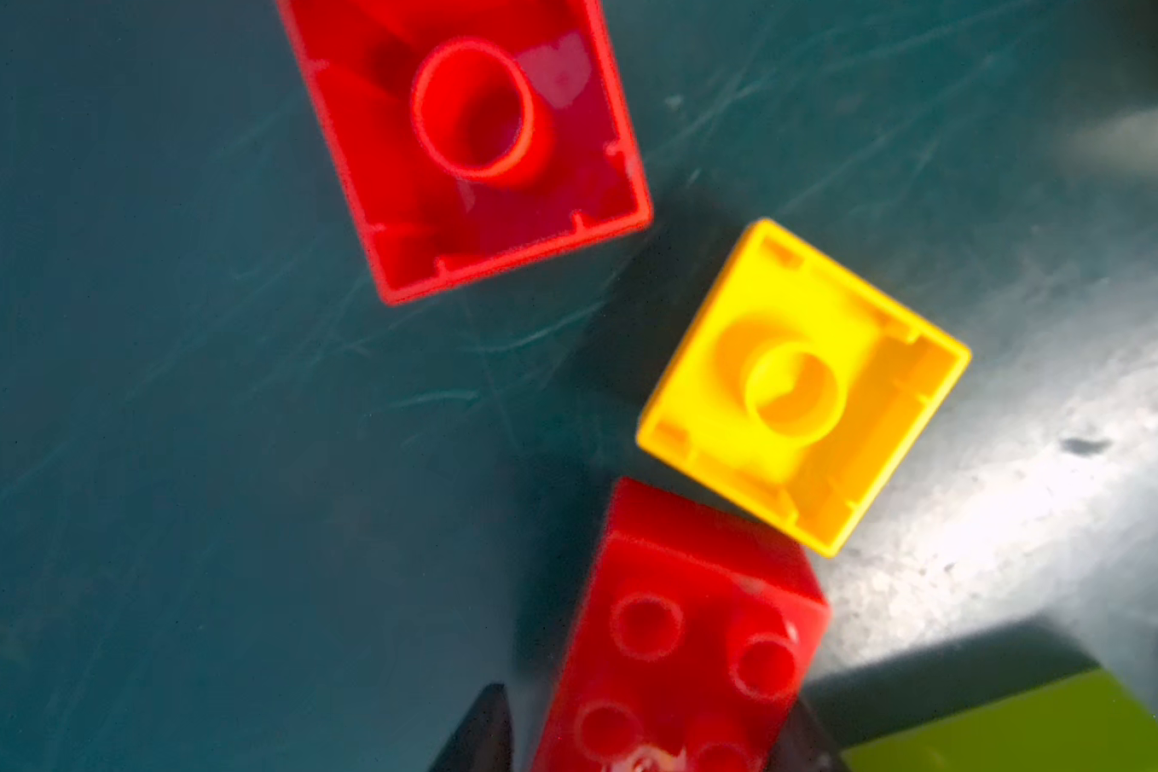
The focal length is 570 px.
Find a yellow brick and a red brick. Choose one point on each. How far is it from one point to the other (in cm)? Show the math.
Yellow brick: pixel (800, 390), depth ≈ 8.2 cm
Red brick: pixel (676, 656), depth ≈ 7.7 cm
Difference in the image plane ≈ 3.7 cm
Depth difference = 8.2 - 7.7 = 0.5 cm
Straight-line distance = √(difference in the image plane² + depth difference²) = √(3.7² + 0.5²) = 3.7 cm
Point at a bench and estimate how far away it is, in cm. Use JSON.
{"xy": [90, 390], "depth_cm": 9.6}
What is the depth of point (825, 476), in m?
0.083
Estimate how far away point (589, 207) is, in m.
0.083
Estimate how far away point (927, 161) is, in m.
0.082
